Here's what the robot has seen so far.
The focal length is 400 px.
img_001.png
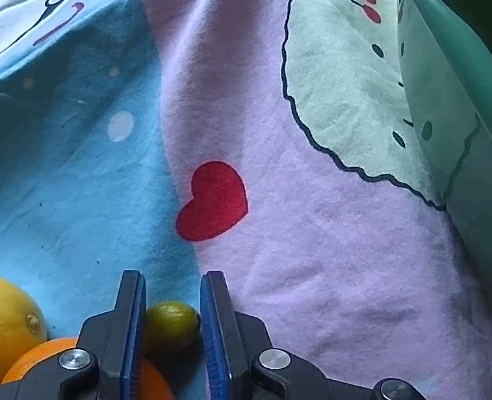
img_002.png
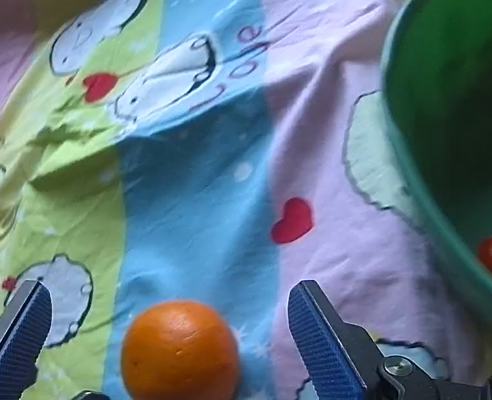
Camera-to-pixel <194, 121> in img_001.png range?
About 13.7 cm

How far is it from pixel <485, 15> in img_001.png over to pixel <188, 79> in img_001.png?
About 12.1 cm

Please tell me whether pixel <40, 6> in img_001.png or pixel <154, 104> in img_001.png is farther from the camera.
Pixel <40, 6> in img_001.png

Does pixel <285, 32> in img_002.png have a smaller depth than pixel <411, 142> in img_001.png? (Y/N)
N

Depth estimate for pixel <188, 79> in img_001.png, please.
About 13.8 cm

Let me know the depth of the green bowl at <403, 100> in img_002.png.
About 16.2 cm

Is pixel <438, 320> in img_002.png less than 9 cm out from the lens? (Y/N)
N

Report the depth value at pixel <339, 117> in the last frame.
About 22.0 cm

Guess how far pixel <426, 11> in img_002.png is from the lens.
About 16.4 cm

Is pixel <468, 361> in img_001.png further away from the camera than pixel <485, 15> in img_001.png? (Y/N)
N

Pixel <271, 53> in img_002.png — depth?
About 28.6 cm

